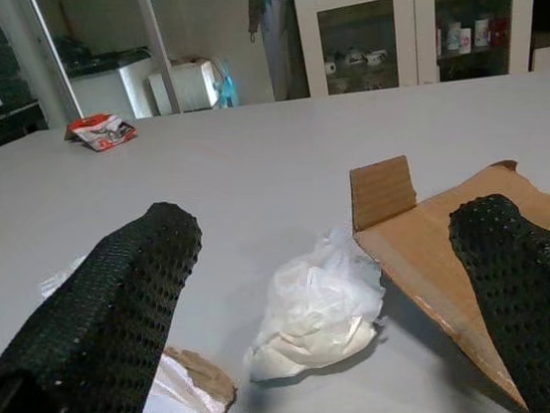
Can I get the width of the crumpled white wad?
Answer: about 1.7 inches
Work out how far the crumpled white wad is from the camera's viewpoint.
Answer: about 6.3 inches
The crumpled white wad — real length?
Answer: about 2.7 inches
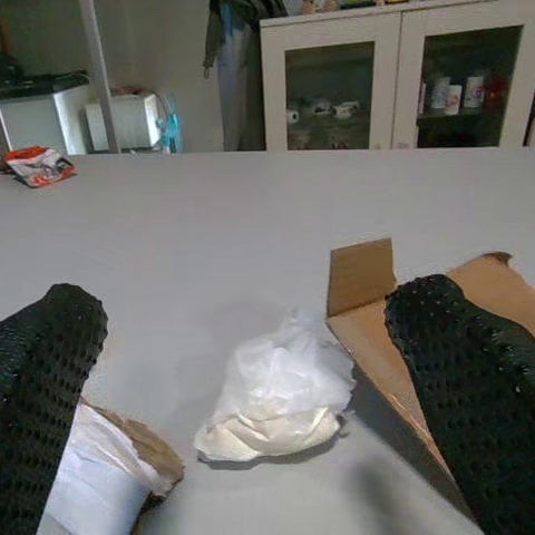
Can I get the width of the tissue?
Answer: about 1.9 inches
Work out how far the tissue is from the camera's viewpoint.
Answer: about 6.7 inches
